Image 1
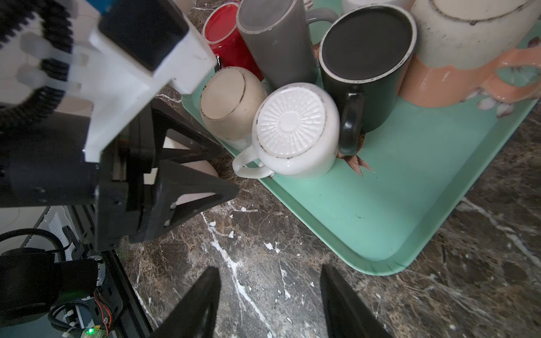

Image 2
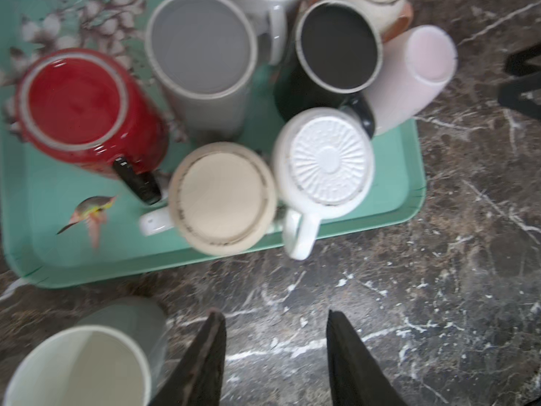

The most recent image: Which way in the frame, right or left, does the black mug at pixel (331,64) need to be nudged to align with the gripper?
Left.

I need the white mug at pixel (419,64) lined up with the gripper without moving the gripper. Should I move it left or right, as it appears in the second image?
Left.

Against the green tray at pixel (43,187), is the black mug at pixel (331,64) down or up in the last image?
Up.

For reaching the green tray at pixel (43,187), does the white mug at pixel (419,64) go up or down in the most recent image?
Down.

